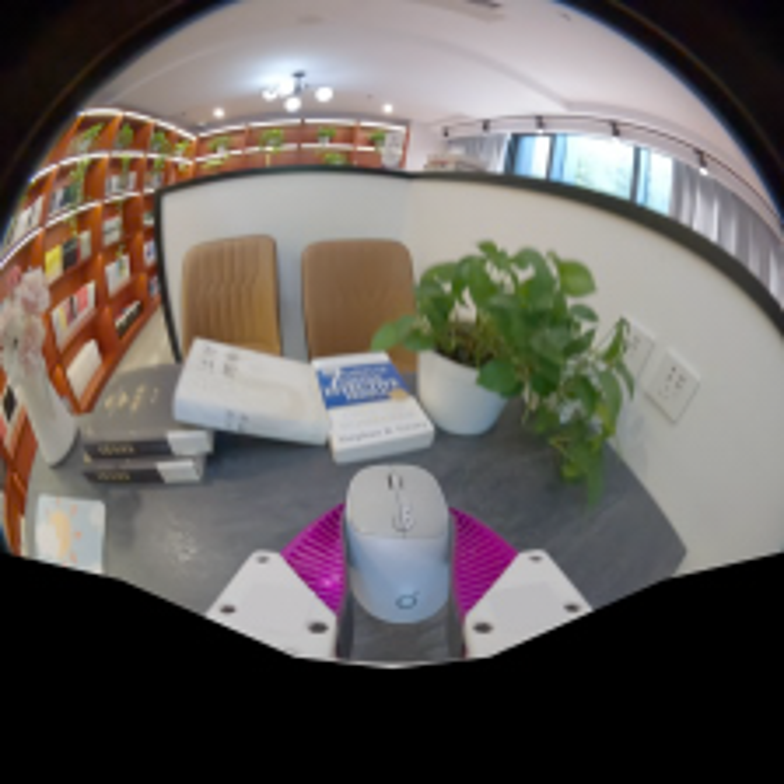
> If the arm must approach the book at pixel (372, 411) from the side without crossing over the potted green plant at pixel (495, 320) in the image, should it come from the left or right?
left
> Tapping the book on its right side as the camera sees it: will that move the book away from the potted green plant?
yes
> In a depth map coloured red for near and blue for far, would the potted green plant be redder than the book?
yes
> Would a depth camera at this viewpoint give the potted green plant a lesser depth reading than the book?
yes
